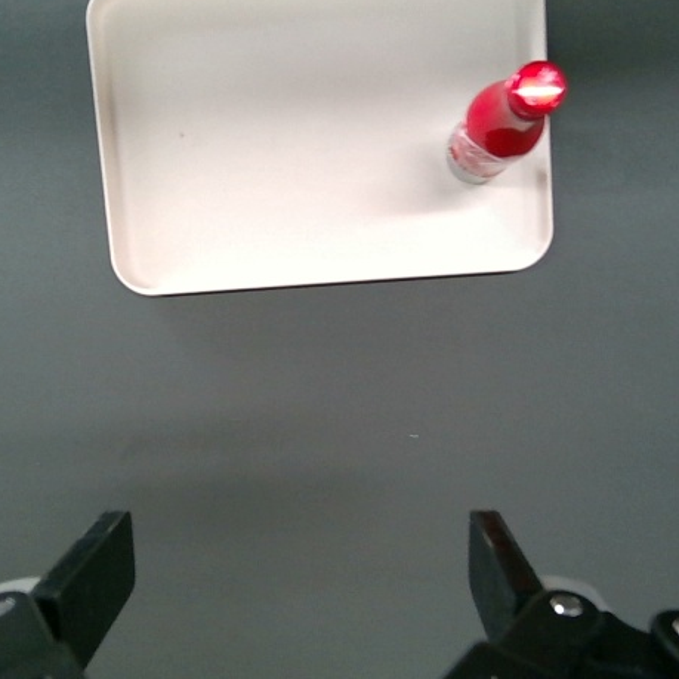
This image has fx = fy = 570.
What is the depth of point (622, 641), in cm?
9.2
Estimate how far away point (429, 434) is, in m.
0.512
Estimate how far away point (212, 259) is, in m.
0.502
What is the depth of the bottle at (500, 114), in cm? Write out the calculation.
Real size ≈ 4.8 cm
Edges: (479, 94), (533, 147)
Apparent size = √((533 − 479)² + (147 − 94)²) = 76 px
Depth = focal length × real size ÷ apparent size = 570 × 4.8 ÷ 76 = 36.0 cm
